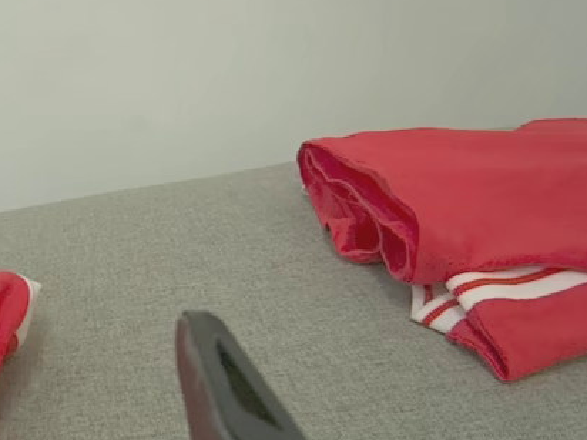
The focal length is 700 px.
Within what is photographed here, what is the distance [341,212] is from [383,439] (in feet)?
0.479

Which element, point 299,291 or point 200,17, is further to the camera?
point 200,17

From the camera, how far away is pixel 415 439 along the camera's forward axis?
0.842 ft

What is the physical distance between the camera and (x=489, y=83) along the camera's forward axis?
2.234ft

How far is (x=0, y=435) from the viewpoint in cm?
24.2

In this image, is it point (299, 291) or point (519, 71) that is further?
point (519, 71)

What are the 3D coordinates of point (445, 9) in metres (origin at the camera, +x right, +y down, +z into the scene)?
(0.115, -0.169, 0.642)

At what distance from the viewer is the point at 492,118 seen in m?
0.697

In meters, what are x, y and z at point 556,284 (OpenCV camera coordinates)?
(0.098, 0.026, 0.317)

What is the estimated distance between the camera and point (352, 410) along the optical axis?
26.7cm

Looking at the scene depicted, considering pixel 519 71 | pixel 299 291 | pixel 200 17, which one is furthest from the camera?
pixel 519 71

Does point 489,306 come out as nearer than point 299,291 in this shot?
Yes

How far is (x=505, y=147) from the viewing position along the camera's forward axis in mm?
405

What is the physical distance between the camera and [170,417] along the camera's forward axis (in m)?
0.257

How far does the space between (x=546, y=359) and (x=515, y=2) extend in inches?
17.34

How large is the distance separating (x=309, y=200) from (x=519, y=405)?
17.5cm

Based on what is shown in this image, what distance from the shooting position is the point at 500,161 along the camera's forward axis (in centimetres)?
38.5

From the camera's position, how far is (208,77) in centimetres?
60.7

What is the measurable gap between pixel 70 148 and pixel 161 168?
0.275 feet

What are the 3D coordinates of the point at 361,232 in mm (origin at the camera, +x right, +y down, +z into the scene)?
(30, 7, 359)

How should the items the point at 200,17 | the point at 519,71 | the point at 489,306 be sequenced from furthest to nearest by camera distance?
1. the point at 519,71
2. the point at 200,17
3. the point at 489,306

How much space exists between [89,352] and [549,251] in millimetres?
188
